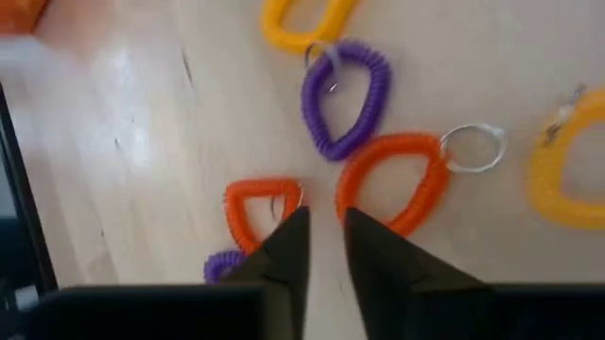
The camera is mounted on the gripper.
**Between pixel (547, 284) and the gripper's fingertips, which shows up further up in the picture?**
the gripper's fingertips

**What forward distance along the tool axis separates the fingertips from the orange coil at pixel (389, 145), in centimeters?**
3.7 cm

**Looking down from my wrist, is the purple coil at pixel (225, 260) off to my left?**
yes

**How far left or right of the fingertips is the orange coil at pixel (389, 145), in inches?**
right: 1.2 in

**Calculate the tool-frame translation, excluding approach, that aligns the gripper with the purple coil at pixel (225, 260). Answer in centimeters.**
left: 5.6 cm, down: 6.0 cm

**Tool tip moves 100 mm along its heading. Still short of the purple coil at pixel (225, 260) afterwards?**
no

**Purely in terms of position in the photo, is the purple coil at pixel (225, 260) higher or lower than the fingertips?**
lower

